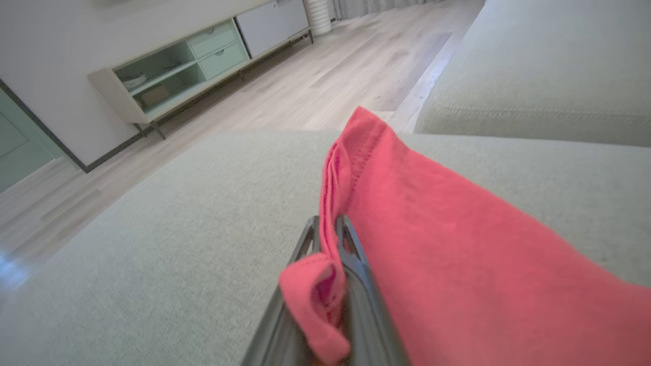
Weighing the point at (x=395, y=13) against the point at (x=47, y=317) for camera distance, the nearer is the point at (x=47, y=317).
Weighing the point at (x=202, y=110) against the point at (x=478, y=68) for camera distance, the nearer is the point at (x=478, y=68).
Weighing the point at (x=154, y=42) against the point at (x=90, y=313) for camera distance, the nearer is the point at (x=90, y=313).
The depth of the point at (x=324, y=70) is 1.9 m.
